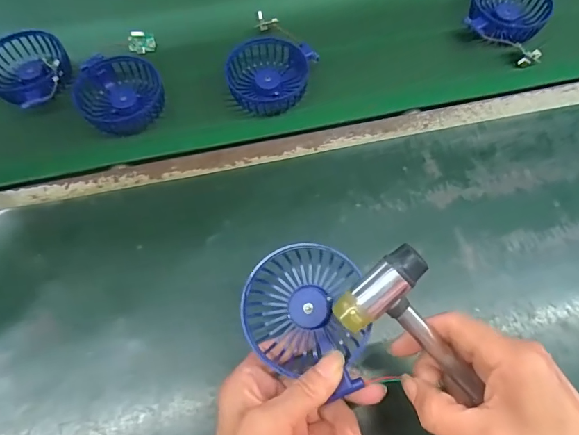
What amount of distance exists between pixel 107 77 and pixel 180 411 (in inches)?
13.79

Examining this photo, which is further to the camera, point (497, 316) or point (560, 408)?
point (497, 316)

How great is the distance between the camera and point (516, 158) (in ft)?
1.350

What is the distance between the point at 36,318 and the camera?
351 millimetres

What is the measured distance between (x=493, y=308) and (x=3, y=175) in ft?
2.578

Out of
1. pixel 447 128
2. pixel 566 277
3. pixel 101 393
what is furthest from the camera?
pixel 447 128

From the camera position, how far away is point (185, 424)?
32.0 centimetres

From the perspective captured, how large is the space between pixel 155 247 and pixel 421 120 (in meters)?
0.302

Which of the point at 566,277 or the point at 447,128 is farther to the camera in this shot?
the point at 447,128

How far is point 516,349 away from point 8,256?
0.410 meters

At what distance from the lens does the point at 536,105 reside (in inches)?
17.19

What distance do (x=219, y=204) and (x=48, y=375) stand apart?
7.90 inches

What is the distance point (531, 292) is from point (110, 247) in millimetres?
380

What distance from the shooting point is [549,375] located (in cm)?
20.7

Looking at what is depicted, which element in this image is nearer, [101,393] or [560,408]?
[560,408]

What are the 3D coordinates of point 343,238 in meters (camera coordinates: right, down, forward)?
(0.051, 0.020, 0.379)

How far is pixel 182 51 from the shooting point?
2.917 feet

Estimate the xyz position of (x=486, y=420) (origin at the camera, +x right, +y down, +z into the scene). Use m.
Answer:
(0.103, 0.107, 0.213)

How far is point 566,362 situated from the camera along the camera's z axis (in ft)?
1.100

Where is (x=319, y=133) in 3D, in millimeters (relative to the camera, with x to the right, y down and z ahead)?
(31, -87, 423)

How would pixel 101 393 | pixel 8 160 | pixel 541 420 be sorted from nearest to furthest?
pixel 541 420 → pixel 101 393 → pixel 8 160

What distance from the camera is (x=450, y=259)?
369 millimetres

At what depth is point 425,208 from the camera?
15.32 inches
